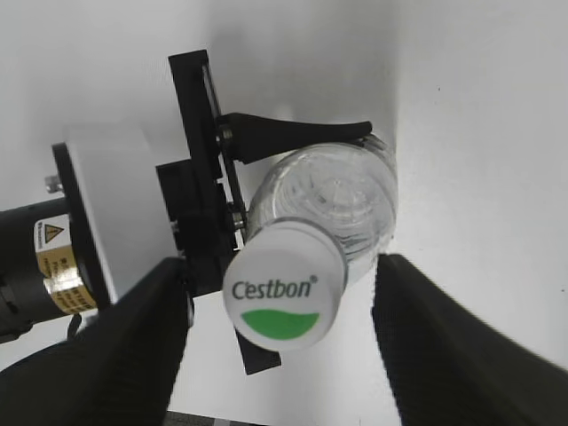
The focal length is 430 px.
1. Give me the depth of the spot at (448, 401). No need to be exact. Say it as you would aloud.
Seven centimetres.
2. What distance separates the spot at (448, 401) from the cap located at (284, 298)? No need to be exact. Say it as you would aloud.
Five centimetres.
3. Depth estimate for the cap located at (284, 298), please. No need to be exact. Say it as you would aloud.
Eleven centimetres.
